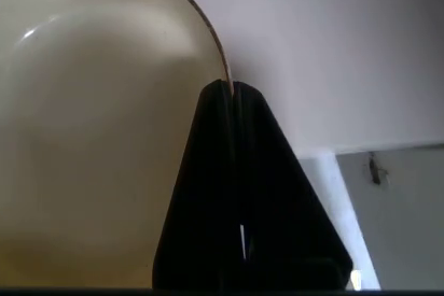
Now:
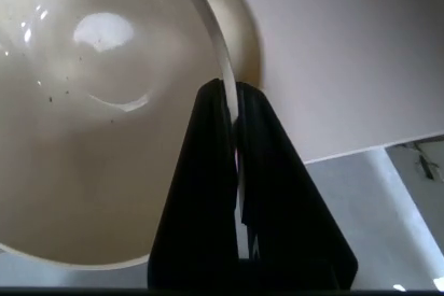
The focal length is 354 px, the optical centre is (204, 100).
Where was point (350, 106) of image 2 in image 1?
[334, 100]
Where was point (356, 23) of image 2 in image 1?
[353, 5]
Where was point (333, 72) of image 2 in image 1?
[320, 58]
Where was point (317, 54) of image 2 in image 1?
[305, 34]
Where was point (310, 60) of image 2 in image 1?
[296, 41]
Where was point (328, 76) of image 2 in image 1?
[313, 63]
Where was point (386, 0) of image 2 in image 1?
out of view
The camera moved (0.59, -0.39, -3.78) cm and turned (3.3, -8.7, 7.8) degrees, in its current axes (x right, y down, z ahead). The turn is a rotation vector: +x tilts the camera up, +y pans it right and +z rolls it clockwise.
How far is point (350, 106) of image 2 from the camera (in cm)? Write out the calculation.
In image 1: (334, 100)
Lens distortion: small
With the camera's turn undone = (334, 100) rotated by (-3.3, 8.7, -7.8) degrees = (399, 98)
Disparity in x = 399 - 350 = 49 px
Pixels from centre = 399 - 204 = 195 px
Depth = (focal length * move right - pixels from centre * move ahead) / disparity = (354 * 0.59 - 195 * (-3.78)) / 49 = (208.86 - (-737.1)) / 49 = 945.96 / 49 = 19.3 cm
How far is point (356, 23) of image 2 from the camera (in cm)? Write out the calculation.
In image 1: (353, 5)
Lens distortion: small
With the camera's turn undone = (353, 5) rotated by (-3.3, 8.7, -7.8) degrees = (404, -4)
Disparity in x = 404 - 356 = 48 px
Pixels from centre = 404 - 204 = 200 px
Depth = (focal length * move right - pixels from centre * move ahead) / disparity = (354 * 0.59 - 200 * (-3.78)) / 48 = (208.86 - (-756)) / 48 = 964.86 / 48 = 20.1 cm
